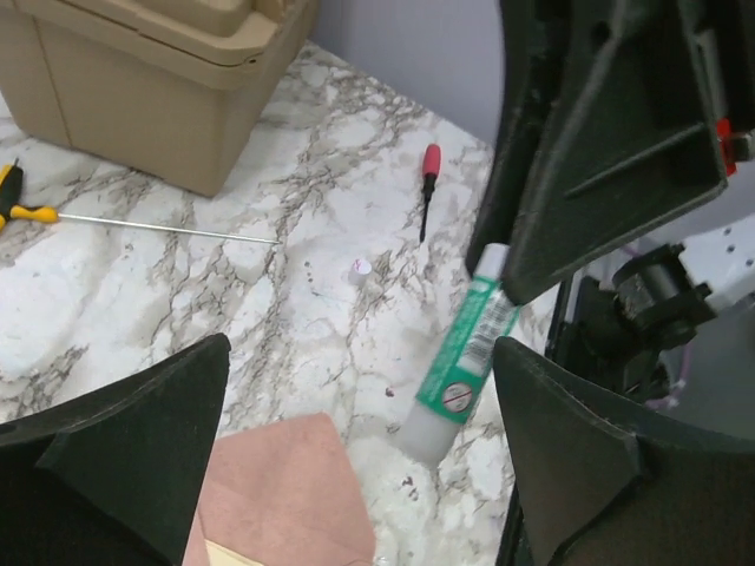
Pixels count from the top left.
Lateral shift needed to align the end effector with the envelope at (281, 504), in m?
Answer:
Left 0.068 m
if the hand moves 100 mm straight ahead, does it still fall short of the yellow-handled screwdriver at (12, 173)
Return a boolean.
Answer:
True
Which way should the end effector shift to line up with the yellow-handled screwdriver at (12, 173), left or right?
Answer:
Left
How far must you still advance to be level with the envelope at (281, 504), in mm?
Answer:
16 mm
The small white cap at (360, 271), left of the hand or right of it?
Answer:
Left
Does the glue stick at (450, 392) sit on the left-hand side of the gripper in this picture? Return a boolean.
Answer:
False
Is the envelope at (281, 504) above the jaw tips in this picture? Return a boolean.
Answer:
False
